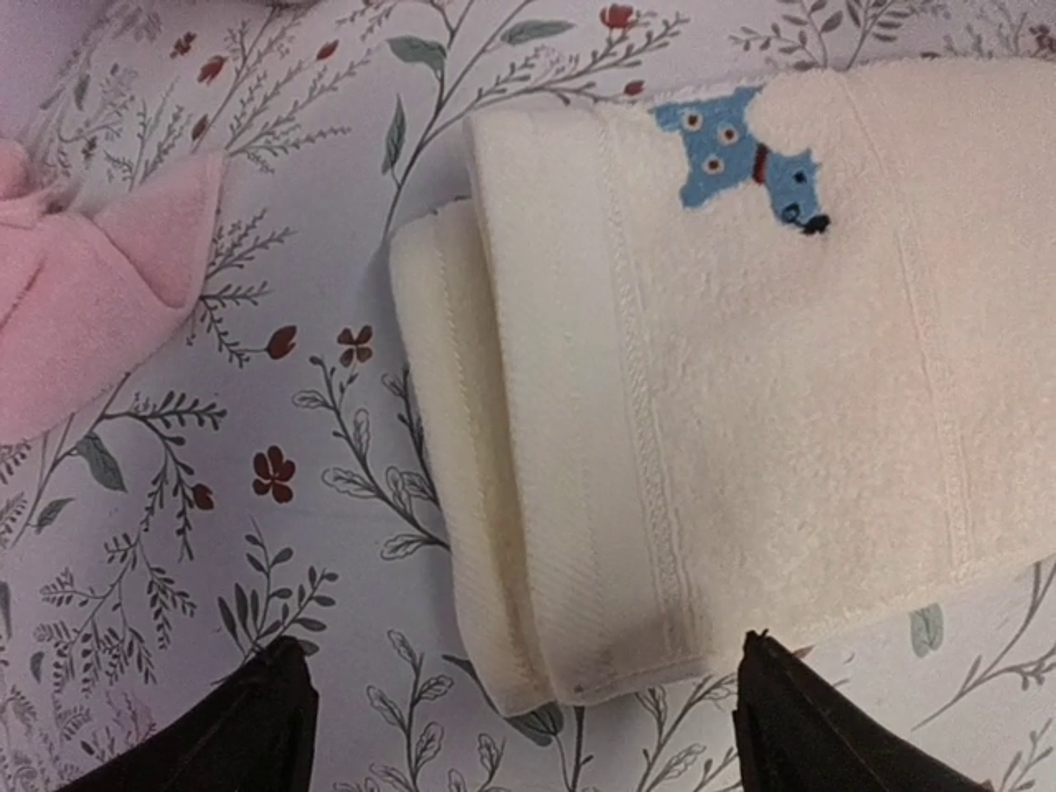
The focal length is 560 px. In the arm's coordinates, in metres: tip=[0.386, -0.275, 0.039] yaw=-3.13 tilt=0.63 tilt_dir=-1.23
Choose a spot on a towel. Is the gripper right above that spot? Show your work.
Towel: at (728, 330)
Going straight down, the gripper lands at: (544, 645)
Offset right in the picture ≈ 0.040 m
Offset up in the picture ≈ 0.067 m
Picture right, in the arm's axes = (cos(yaw), sin(yaw)) = (cos(-3.13), sin(-3.13)) = (-1.000, -0.012)
Picture up, in the arm's axes = (-sin(yaw), cos(yaw)) = (0.012, -1.000)
Move = offset right × picture right + offset up × picture up = 0.040 × (-1.000, -0.012) + 0.067 × (0.012, -1.000) = (-0.039, -0.067) m
Target = tip + move = (0.386, -0.275) + (-0.039, -0.067) = (0.347, -0.342) m
Distance to move = √((-0.039)² + (-0.067)²) = 0.078 m
Lined up (within 0.02 m)? 0.078 ≥ 0.02, so no
